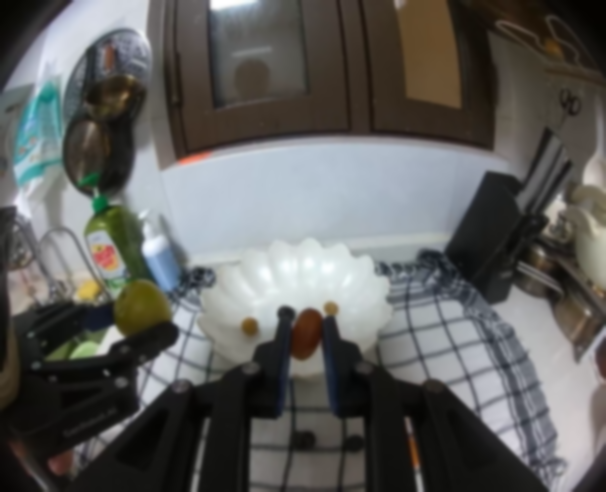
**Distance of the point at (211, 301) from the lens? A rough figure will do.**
About 339 millimetres.

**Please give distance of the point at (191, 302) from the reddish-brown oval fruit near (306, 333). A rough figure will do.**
Roughly 368 millimetres.

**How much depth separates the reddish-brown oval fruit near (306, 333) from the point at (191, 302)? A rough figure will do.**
Approximately 289 millimetres.

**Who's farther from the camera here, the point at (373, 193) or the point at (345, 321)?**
The point at (373, 193) is the farther one.

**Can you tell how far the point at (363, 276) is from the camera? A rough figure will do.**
About 375 millimetres.

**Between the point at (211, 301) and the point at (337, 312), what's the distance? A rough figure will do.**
approx 199 millimetres

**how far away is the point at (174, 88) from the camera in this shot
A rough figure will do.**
I'd say 312 millimetres.

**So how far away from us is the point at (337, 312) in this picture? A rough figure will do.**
Roughly 363 millimetres.

